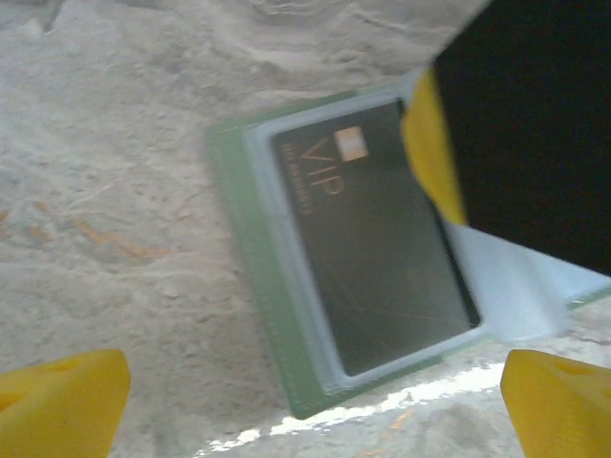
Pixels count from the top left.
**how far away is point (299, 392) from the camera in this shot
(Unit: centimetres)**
Somewhere near 12.5 cm.

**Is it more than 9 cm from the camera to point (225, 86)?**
Yes

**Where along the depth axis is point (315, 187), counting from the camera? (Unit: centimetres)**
Depth: 12.7 cm.

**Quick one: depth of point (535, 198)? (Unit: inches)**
Point (535, 198) sits about 2.7 in away.

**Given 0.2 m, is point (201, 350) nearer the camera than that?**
Yes

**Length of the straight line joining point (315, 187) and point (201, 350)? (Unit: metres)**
Approximately 0.069 m.

